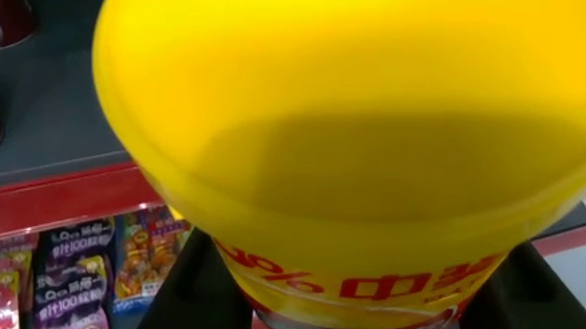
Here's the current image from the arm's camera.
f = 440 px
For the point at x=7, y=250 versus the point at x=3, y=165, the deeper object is the point at x=7, y=250.
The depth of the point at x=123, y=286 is 67.7 centimetres.
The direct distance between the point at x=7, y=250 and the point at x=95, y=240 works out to 13.6 centimetres.
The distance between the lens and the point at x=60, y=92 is 38.6 centimetres.
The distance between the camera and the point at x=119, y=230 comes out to 73.5 centimetres.
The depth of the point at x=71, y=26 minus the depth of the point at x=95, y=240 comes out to -29.6 centimetres.
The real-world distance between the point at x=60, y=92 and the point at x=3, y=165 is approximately 8.1 centimetres.
